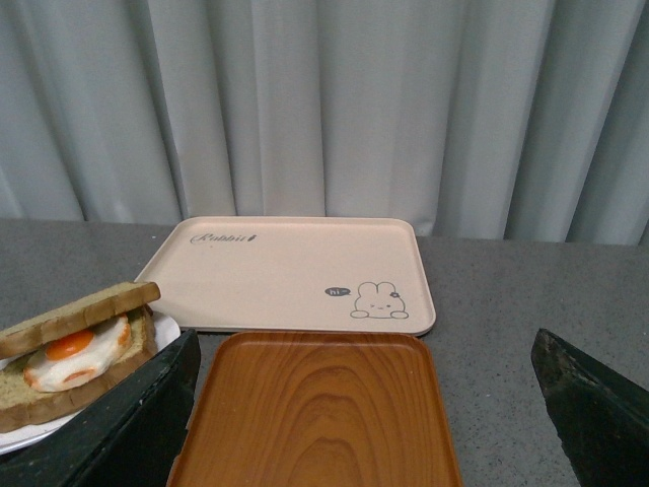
Point x=576, y=90 closer than point x=493, y=432? Return a boolean. False
Which has the lower depth value, point x=289, y=279 or point x=343, y=223? point x=289, y=279
What's the distance from my viewpoint to point x=427, y=411? Measure in centimeters. Just the number. 36.3
How much is the distance from point x=88, y=455 to point x=343, y=223? Measure in centimeters. Just the number. 59.9
is point x=175, y=256 behind point x=88, y=455 depth-wise
Return a boolean. True
